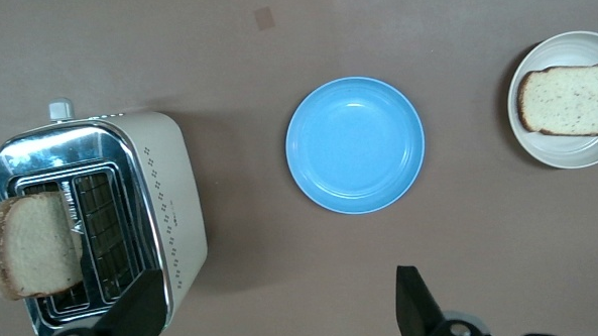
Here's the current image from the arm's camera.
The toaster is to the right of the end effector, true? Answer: Nope.
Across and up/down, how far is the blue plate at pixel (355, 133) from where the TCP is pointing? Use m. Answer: Right: 0.080 meters and up: 0.017 meters.
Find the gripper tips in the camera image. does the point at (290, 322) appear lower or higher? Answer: Lower.
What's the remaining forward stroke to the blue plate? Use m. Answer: About 0.413 meters.
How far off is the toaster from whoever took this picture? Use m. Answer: About 0.397 meters.
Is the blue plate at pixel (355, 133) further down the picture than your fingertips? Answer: Nope.
